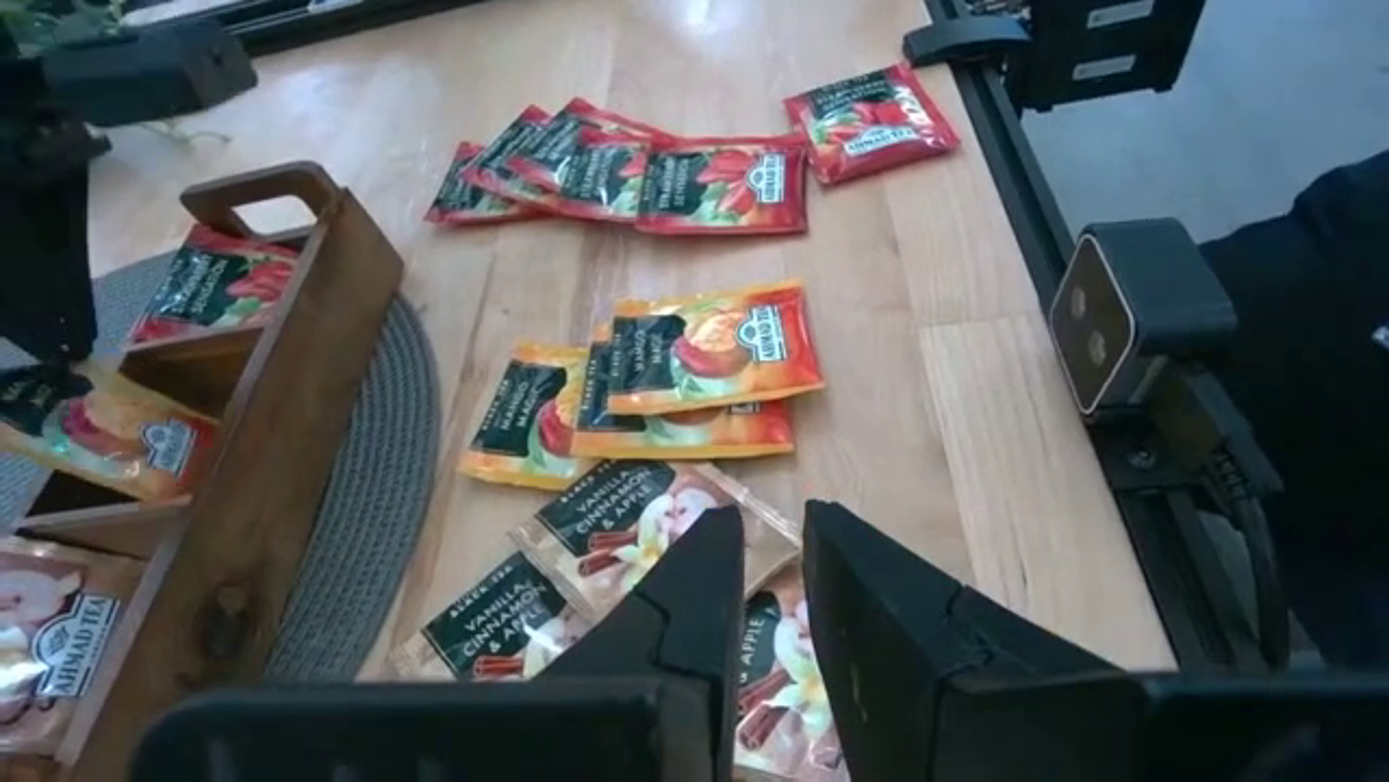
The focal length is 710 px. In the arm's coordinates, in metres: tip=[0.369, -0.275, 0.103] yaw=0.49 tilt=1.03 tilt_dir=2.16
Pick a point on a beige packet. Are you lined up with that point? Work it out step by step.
Beige packet: at (773, 665)
Where the gripper would land if lowered straight down: (795, 689)
Gap right in the picture ≈ -0.006 m
Gap up in the picture ≈ 0.006 m
Picture right, in the arm's axes = (cos(yaw), sin(yaw)) = (cos(0.49), sin(0.49)) = (0.882, 0.471)
Picture up, in the arm's axes = (-sin(yaw), cos(yaw)) = (-0.471, 0.882)
Move = gap right × picture right + gap up × picture up = -0.006 × (0.882, 0.471) + 0.006 × (-0.471, 0.882) = (-0.008, 0.002) m
New position = tip + move = (0.369, -0.275) + (-0.008, 0.002) = (0.361, -0.273) m
Length of the move = √((-0.008)² + 0.002²) = 0.008 m
Lined up (within 0.02 m)? 0.008 < 0.02, so yes
